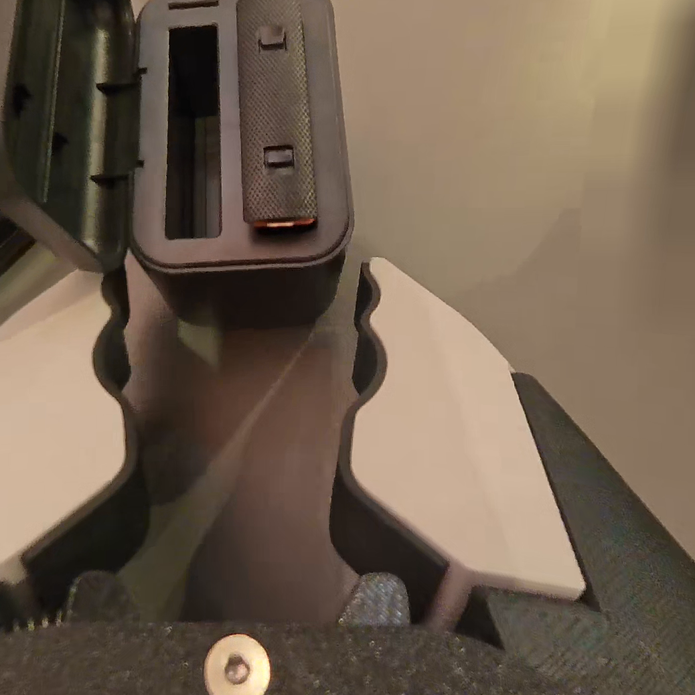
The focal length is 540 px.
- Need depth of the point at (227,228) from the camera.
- 0.107 m
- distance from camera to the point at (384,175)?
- 0.169 m
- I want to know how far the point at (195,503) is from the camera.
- 0.142 m
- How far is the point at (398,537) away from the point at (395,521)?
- 0.002 m
